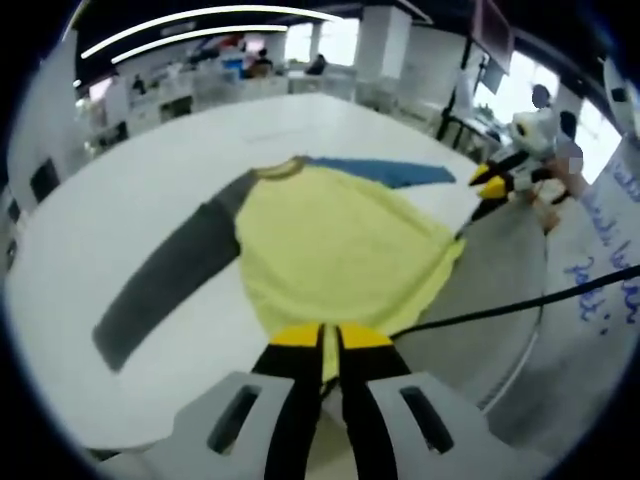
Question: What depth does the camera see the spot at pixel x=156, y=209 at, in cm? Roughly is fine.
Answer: 33 cm

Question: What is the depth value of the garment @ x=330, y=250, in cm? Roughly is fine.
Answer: 32 cm

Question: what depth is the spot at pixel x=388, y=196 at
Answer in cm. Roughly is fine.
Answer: 42 cm

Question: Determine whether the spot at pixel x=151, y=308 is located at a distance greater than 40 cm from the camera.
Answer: no

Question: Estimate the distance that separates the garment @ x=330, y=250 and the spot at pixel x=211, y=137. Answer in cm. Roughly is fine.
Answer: 59 cm

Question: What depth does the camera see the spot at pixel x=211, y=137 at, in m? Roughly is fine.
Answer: 0.58 m

